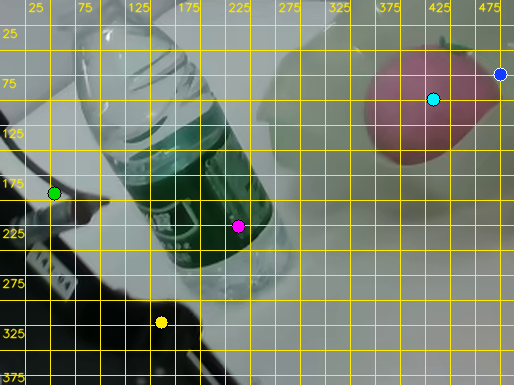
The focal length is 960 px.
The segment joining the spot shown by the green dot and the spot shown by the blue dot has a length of 336 mm.
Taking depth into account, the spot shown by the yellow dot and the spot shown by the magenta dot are 139 mm apart.
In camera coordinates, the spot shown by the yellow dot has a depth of 328 mm.
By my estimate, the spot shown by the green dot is 715 mm from the camera.
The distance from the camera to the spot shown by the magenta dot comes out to 462 mm.
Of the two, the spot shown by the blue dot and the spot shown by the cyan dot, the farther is the spot shown by the blue dot.
